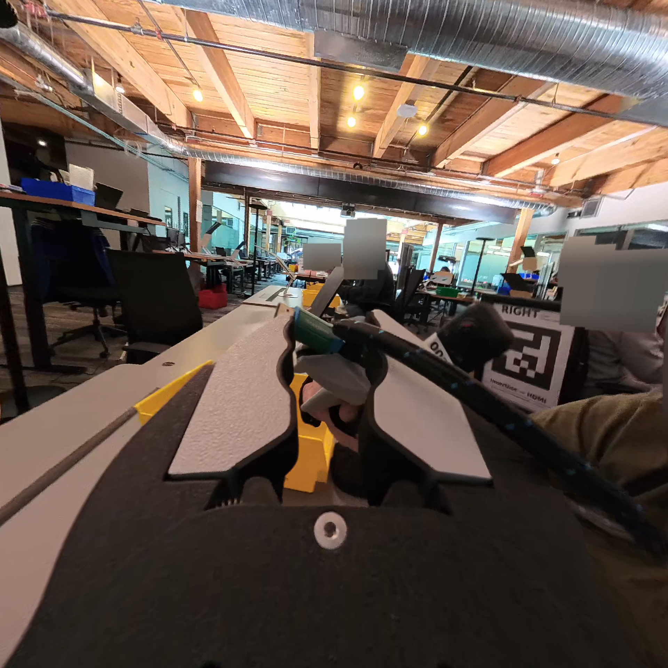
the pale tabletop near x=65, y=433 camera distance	0.48 metres
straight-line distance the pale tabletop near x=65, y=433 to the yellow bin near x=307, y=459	0.43 metres
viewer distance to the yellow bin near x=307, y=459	0.40 metres
